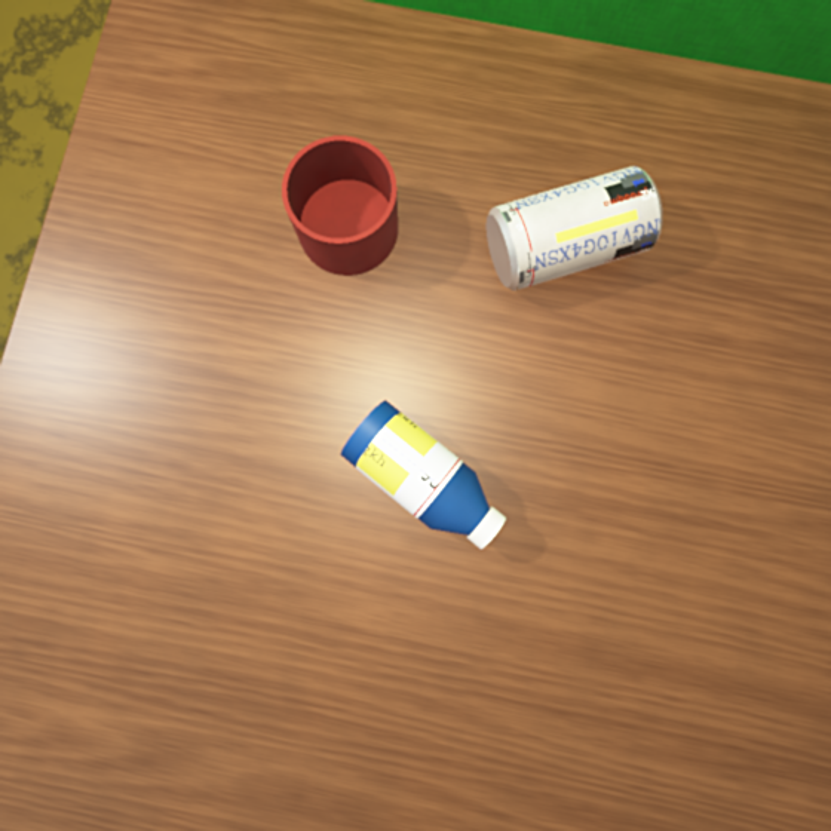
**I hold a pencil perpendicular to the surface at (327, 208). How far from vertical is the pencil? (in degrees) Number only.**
0

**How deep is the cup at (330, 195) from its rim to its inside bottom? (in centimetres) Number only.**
5.7

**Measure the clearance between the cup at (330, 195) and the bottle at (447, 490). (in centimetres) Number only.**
11.5

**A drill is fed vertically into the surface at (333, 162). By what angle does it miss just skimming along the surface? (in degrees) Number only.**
0

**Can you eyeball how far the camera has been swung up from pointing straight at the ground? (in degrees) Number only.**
9

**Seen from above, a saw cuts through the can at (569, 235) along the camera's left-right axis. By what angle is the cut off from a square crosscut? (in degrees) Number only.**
72

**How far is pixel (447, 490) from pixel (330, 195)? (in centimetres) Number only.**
26.9

